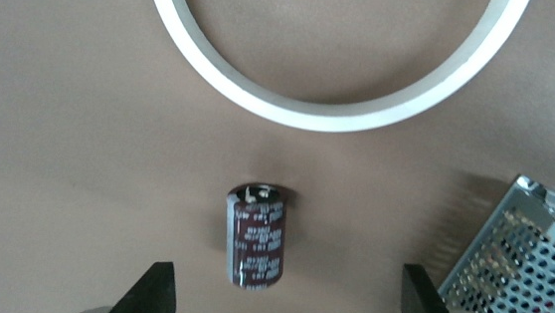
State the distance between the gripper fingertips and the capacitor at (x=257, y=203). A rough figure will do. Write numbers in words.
forty-one millimetres
